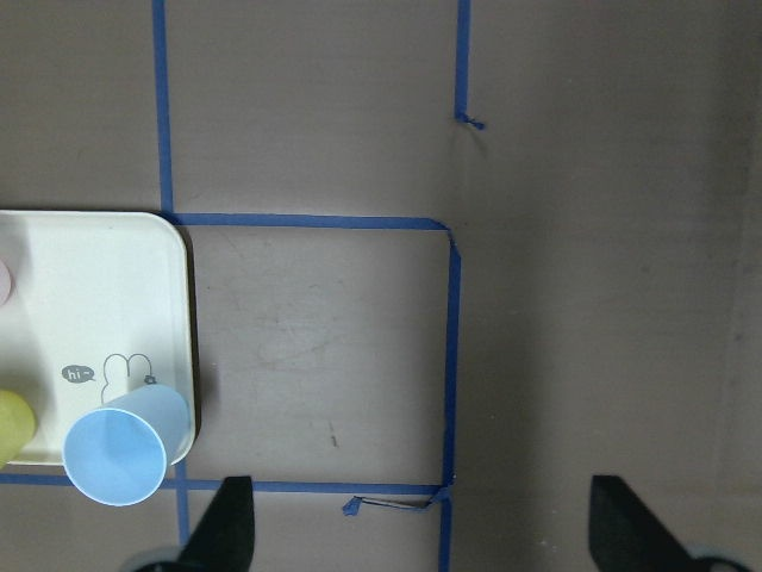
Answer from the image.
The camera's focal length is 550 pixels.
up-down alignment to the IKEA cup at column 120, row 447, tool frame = 10.9 cm down
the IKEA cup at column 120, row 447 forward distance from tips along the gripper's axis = 28.8 cm
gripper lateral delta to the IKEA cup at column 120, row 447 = 23.4 cm to the left
